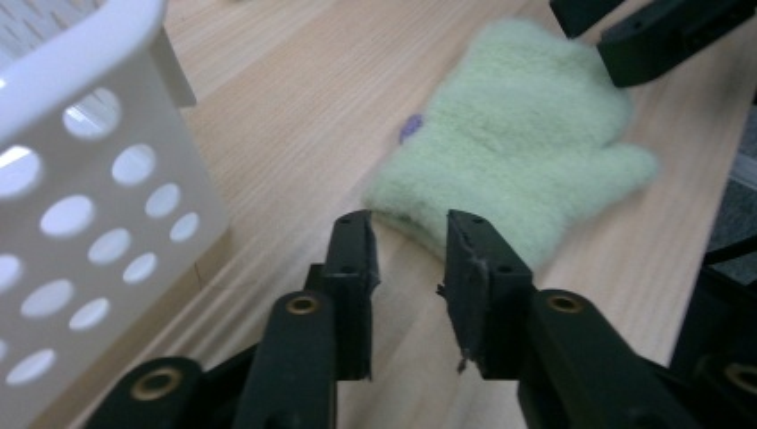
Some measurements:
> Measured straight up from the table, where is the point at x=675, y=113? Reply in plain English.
Measured up from the table, the point at x=675, y=113 is at 0.0 cm.
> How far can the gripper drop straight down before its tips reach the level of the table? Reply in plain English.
The tool tip's height over the table is 1.8 cm.
